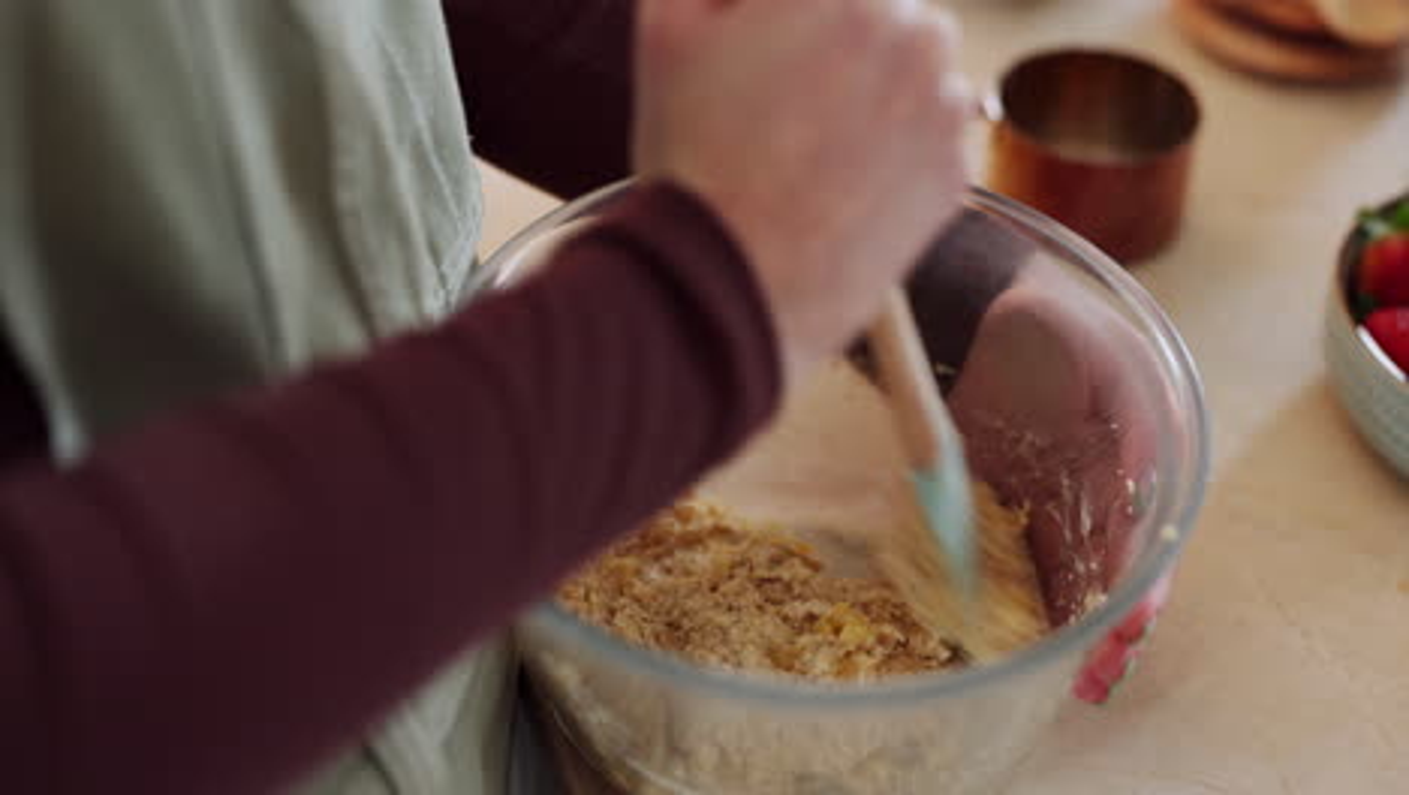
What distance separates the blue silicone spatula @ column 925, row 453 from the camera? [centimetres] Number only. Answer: 66
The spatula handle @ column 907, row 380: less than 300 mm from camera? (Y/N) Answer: N
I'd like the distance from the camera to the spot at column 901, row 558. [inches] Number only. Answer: 30
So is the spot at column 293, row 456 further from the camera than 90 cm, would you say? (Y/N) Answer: N
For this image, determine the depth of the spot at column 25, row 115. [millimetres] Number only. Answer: 547
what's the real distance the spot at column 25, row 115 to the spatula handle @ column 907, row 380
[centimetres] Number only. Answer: 26
